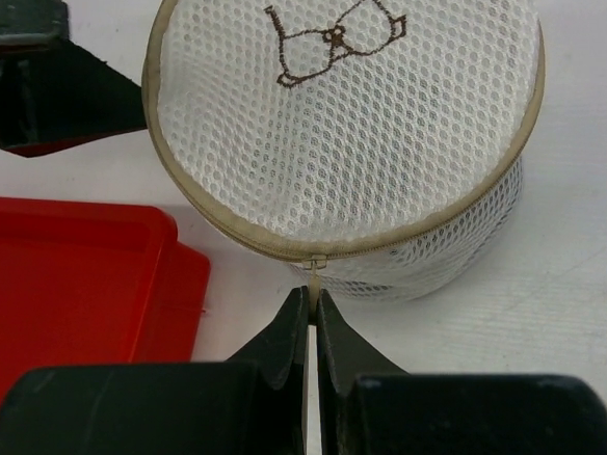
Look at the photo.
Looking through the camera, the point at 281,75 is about 16.4 centimeters away.
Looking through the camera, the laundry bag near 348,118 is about 15.5 centimeters away.
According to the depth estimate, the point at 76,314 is 36.4 centimeters from the camera.
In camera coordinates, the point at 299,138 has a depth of 15.8 centimeters.
